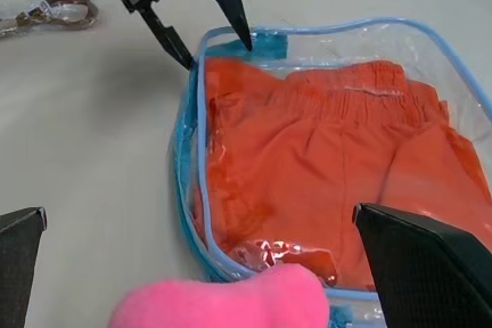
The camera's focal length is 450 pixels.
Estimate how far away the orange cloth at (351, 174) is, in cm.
27.3
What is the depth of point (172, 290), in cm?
16.3
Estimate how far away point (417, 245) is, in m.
0.077
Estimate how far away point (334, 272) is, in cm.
22.7
